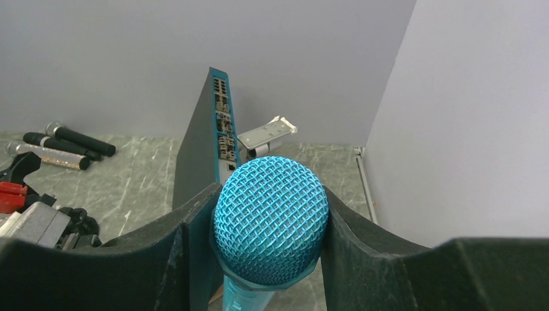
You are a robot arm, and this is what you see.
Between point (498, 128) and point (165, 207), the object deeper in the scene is point (165, 207).
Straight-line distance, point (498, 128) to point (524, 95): 51 mm.
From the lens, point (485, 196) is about 394 mm away.
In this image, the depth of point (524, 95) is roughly 341 mm.
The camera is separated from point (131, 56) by 703 mm.
